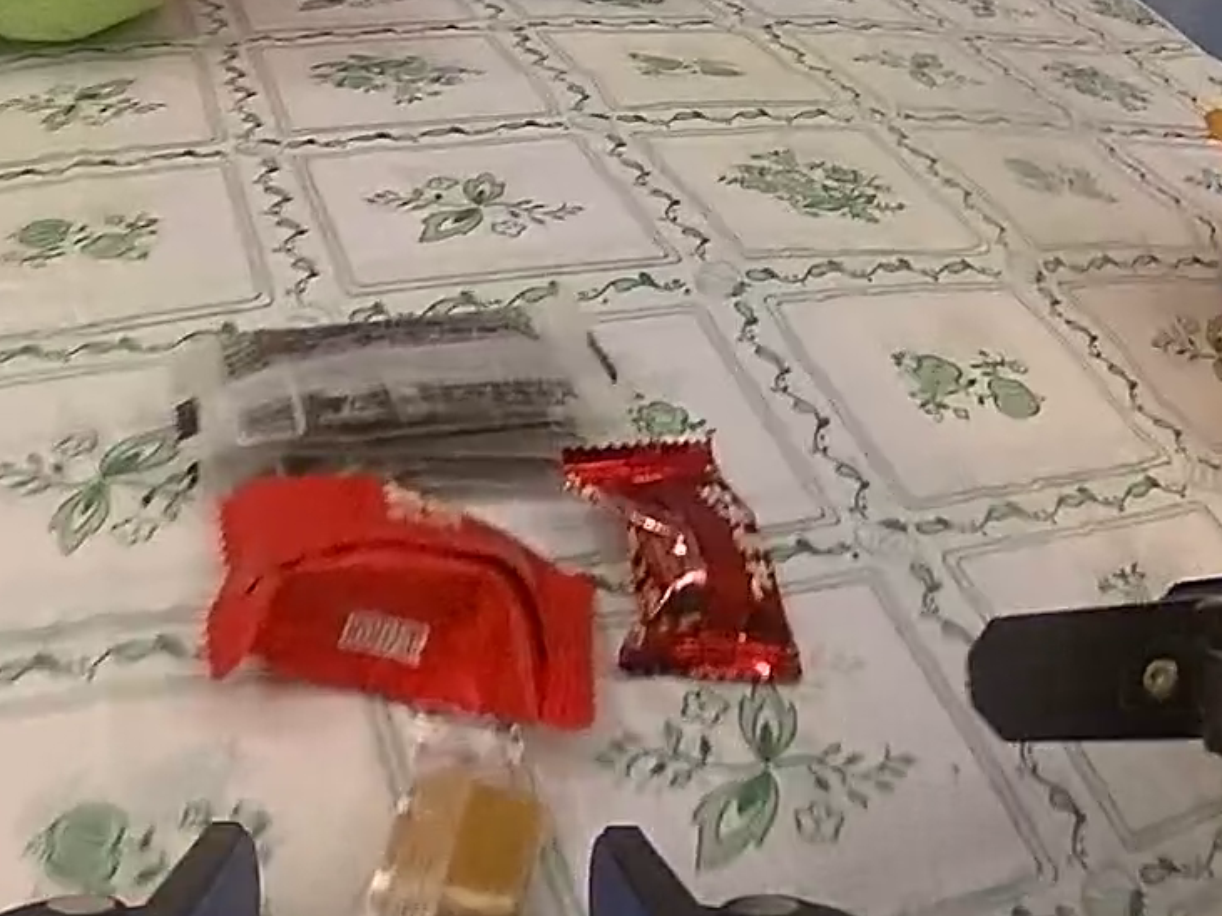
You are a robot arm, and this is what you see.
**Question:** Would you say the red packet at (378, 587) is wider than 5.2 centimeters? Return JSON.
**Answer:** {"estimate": false}

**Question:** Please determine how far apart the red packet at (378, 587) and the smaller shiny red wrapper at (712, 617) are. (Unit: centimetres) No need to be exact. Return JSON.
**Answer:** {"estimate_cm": 6}

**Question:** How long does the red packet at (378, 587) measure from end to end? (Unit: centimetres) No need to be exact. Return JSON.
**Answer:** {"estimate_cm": 6}

